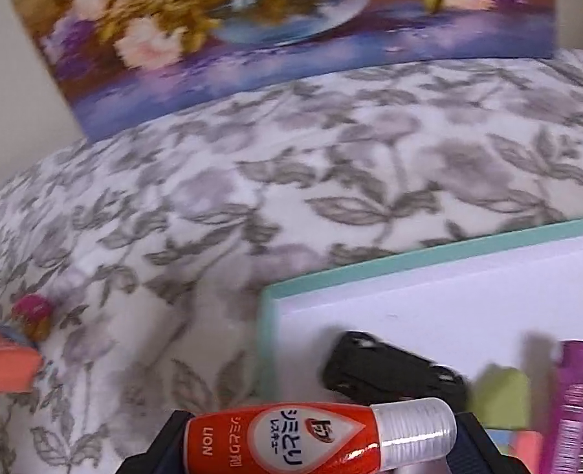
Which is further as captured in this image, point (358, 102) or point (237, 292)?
point (358, 102)

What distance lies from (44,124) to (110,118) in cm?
16.1

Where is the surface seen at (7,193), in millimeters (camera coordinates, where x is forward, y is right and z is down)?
(531, -463, -94)

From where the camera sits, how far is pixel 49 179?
0.48 m

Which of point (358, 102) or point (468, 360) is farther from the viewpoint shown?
point (358, 102)

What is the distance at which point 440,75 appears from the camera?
35.4 cm

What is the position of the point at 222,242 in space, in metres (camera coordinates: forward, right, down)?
(0.296, -0.052, 0.003)

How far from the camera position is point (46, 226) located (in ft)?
1.35

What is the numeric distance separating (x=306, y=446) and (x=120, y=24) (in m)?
0.46

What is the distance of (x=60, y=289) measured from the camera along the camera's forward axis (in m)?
0.32

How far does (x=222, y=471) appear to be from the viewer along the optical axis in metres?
0.09

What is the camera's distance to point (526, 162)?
261mm

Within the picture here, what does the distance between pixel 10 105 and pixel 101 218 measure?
341mm

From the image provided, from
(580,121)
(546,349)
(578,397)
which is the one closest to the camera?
(578,397)

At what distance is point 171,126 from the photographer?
435 millimetres

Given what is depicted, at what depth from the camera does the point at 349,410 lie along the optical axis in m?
0.10

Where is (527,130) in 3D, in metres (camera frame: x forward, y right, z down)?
(0.277, 0.187, -0.095)

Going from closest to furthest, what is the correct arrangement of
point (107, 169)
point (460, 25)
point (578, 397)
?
point (578, 397) < point (460, 25) < point (107, 169)

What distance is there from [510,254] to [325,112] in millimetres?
216

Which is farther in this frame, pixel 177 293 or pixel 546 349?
pixel 177 293

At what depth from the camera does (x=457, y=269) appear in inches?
8.47

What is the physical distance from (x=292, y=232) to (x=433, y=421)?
0.655 feet

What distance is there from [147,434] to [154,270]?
128mm
